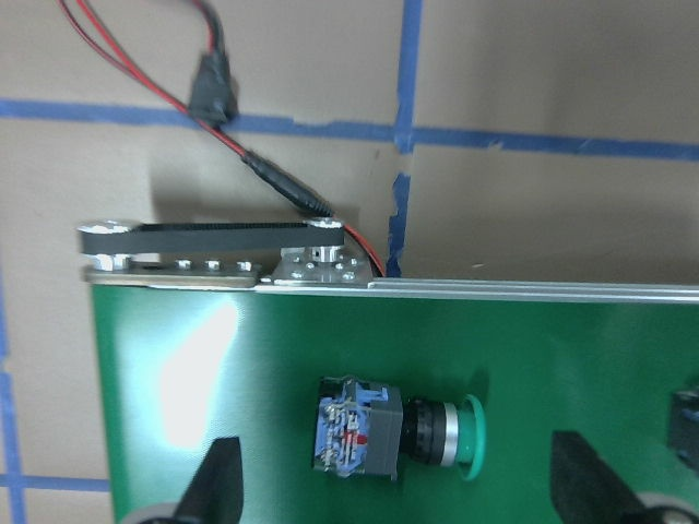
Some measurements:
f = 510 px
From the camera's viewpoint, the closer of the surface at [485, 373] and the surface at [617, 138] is the surface at [485, 373].
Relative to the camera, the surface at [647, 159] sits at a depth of 297mm.
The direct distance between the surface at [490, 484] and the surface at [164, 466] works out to 167mm.
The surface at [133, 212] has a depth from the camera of 295mm.
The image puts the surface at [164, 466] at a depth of 255mm.
